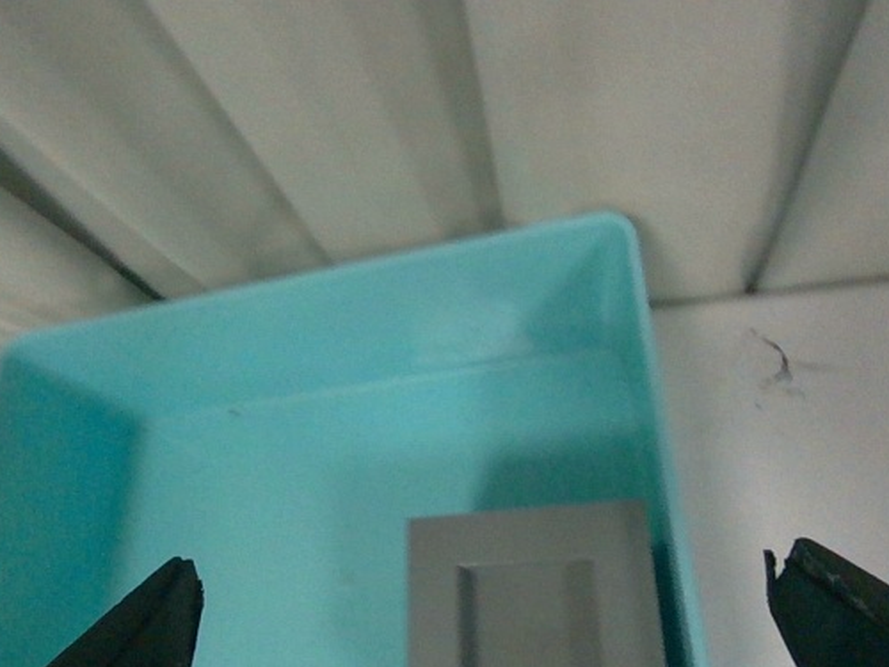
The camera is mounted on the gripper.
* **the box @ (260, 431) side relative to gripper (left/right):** left
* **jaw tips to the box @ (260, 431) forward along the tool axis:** 0.279 m
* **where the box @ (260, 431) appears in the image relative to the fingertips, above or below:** above
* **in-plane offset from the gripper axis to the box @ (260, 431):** left 0.092 m, then down 0.154 m
